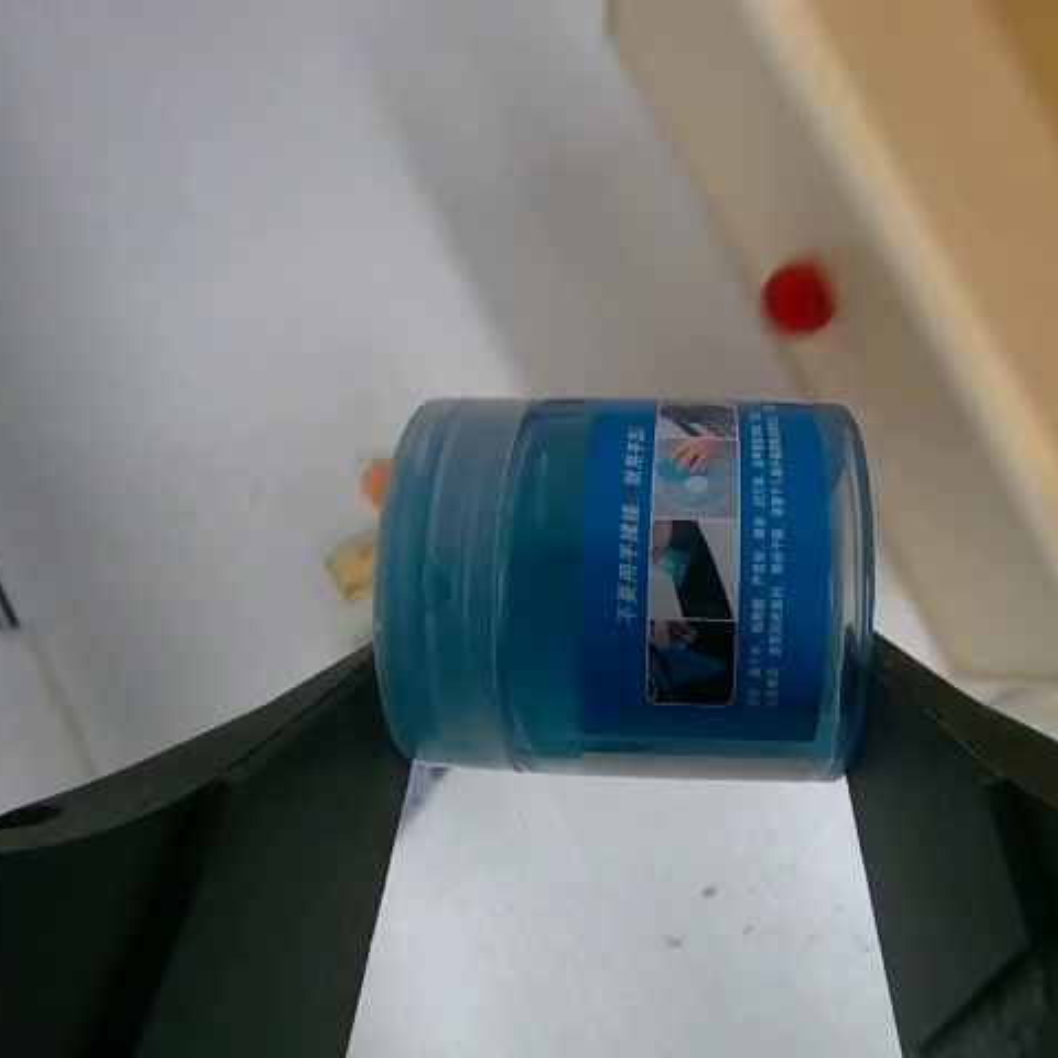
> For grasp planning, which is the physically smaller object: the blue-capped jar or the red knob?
the red knob
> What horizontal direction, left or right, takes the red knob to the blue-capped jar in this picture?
left
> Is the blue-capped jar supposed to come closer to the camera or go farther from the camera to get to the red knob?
farther
